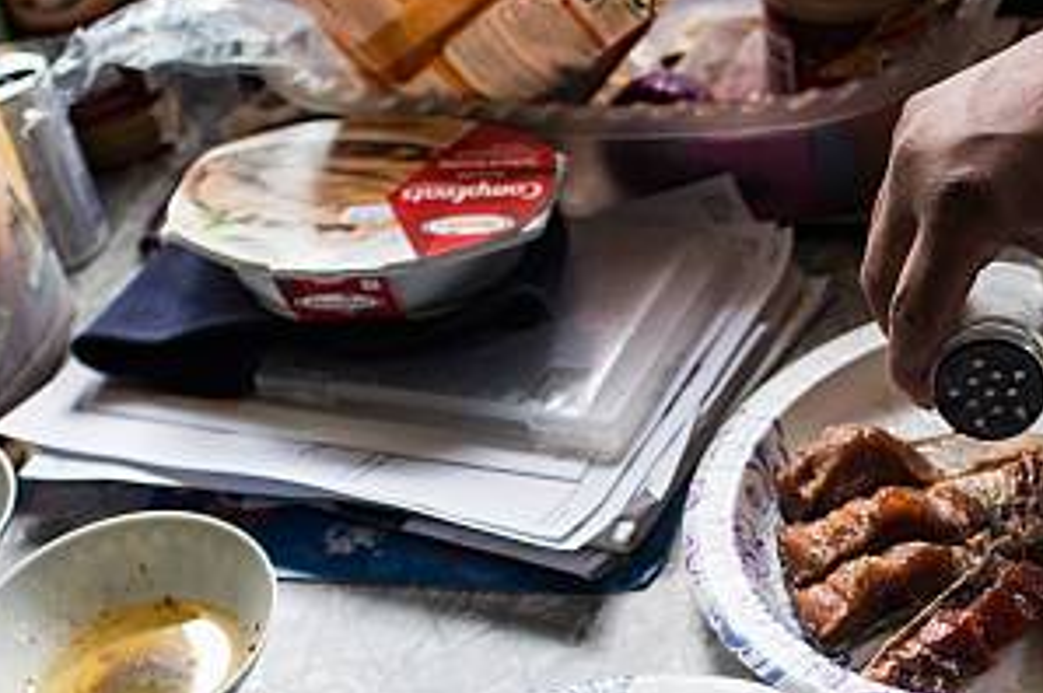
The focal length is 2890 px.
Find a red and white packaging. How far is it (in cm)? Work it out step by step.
Pixel: (369, 215)
Opposite edges: (162, 229), (554, 201)
Span in pixels = √((554 - 162)² + (229 - 201)²) = 393 px
True span ≈ 16.3 cm
Distance from the camera = focal length × true span / span in pixels = 2890 × 16.3 / 393 = 119.9 cm
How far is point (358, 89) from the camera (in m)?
1.284
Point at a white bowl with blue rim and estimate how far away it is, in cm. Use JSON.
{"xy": [96, 593], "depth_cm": 109.9}
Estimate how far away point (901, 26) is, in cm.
121.1
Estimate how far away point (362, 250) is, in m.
1.183
